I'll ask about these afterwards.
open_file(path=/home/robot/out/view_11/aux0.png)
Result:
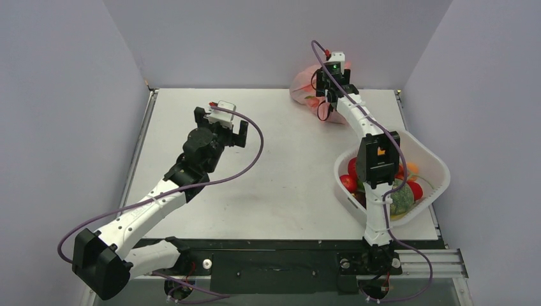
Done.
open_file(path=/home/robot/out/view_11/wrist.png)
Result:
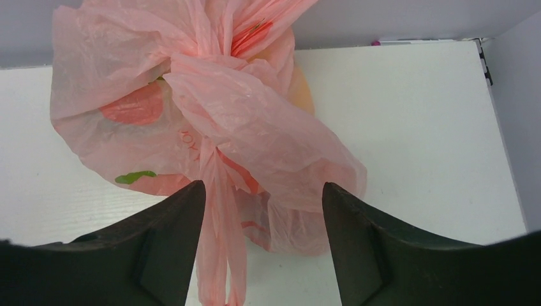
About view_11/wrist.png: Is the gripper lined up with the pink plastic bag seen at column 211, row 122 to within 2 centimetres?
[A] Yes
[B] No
B
